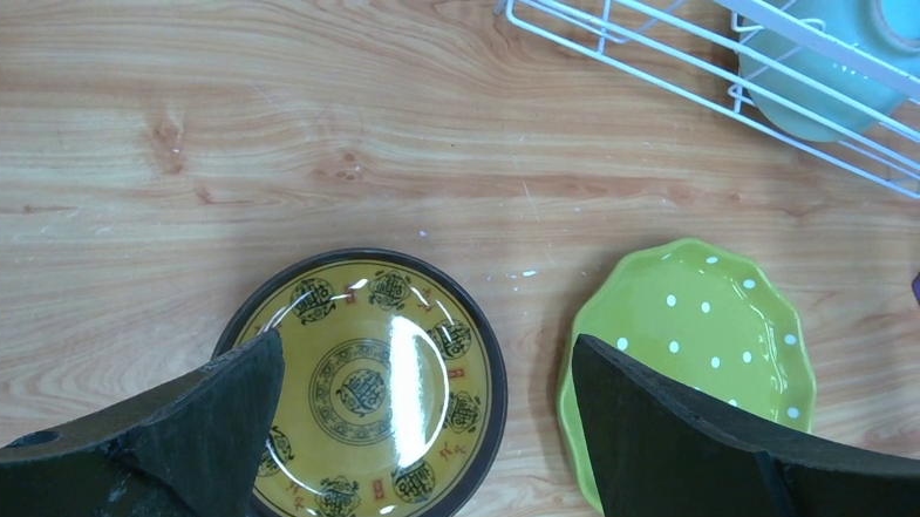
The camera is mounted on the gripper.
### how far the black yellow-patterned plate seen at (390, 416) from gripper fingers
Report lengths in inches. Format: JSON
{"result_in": 5}

